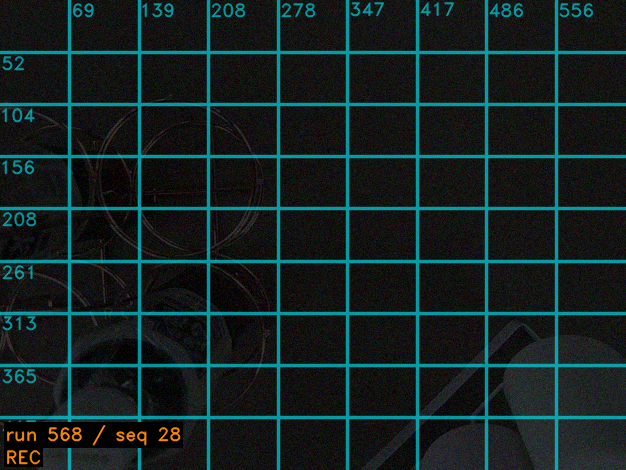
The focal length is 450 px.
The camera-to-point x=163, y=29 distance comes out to 0.354 metres.
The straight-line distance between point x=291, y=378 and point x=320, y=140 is 0.192 metres.
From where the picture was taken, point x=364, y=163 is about 0.364 metres away.
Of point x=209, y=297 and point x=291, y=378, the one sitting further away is point x=291, y=378.
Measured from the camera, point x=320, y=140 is 0.362 metres away.
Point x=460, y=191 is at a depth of 0.367 metres.
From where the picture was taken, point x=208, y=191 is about 0.357 metres away.
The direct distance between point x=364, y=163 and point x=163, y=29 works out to 0.188 metres.
